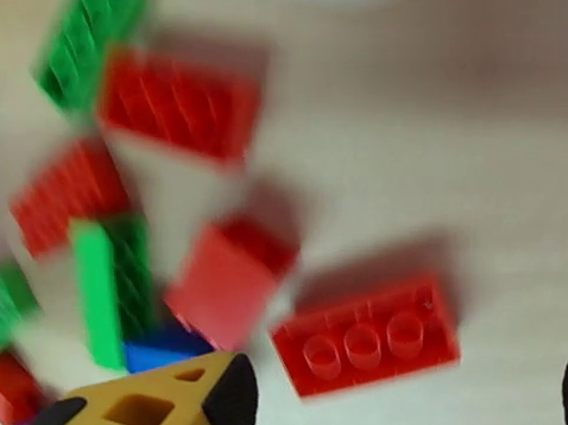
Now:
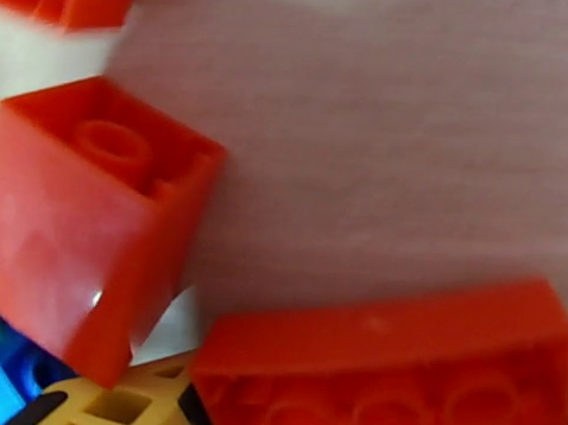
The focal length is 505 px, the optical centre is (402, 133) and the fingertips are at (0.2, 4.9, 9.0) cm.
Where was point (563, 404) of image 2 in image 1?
[450, 330]
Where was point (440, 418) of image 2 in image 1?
[386, 340]
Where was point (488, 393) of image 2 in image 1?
[407, 322]
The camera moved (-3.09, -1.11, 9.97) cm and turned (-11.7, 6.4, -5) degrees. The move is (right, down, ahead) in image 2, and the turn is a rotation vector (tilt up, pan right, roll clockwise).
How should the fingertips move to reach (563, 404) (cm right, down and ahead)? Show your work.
Match in image 1: (450, 330)
Lens distortion: too large to triangulate
Depth by eye ≈ 7.3 cm
Right of the camera ≈ 2.8 cm
Down from the camera ≈ 4.6 cm
From the fingertips = (right, down, depth) − fingertips = (2.8, 4.6, 7.3) − (0.2, 4.9, 9.0) = (2.6, -0.3, -1.7) cm
Would closing now pinch that exact spot? maybe
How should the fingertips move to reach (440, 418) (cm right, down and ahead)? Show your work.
Match in image 1: (386, 340)
Lens distortion: small
With the camera's turn undone = (386, 340) rotated by (11.7, -6.4, 5) degrees = (319, 225)
Disparity in y = 225 − 418 = -193 px
Pixels from centre = 225 − 133 = 92 px
Depth = (focal length × move down − pixels from centre × move ahead) ÷ disparity = (505 × (-1.11) − 92 × 9.97) ÷ (-193) = (-560.55 − 917.24) ÷ (-193) = -1477.79 ÷ (-193) = 7.7 cm
Right of the camera ≈ 0.7 cm
Down from the camera ≈ 5.0 cm
From the fingertips = (right, down, depth) − fingertips = (0.7, 5.0, 7.7) − (0.2, 4.9, 9.0) = (0.5, 0.1, -1.3) cm
Would closing now pinch that exact spot? yes
